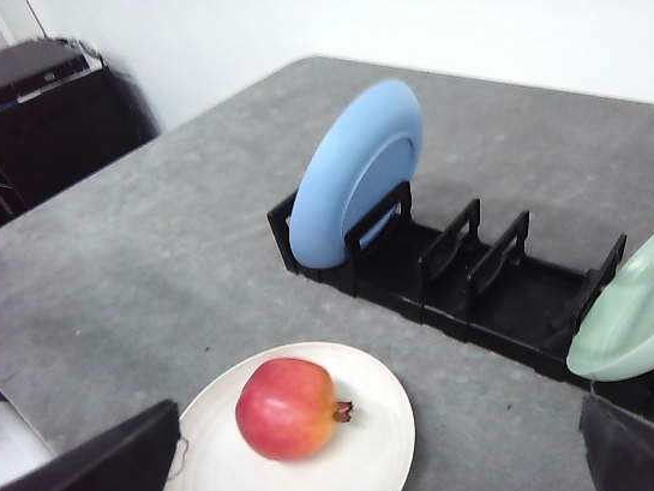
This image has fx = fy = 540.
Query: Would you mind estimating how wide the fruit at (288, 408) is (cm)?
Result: Approx. 7.7 centimetres
